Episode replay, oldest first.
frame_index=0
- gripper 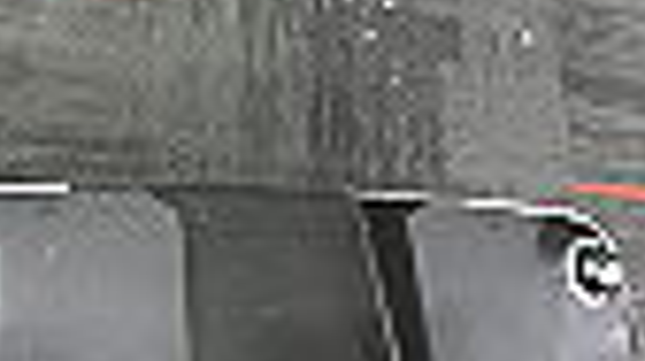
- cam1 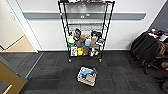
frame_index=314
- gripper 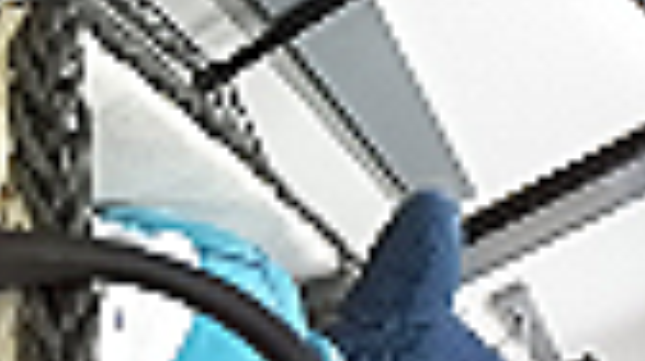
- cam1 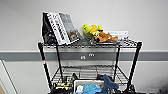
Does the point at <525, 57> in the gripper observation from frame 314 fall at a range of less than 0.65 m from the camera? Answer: No
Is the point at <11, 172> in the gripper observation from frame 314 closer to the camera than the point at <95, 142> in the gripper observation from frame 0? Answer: Yes
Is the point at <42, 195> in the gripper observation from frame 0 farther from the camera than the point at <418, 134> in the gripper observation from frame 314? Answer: No
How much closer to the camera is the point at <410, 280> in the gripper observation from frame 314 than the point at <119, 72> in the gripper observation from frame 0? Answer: 0.260 m
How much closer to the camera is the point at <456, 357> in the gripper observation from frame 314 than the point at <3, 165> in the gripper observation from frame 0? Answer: 0.174 m
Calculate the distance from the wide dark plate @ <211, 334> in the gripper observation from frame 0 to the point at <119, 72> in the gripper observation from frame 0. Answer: 0.373 m
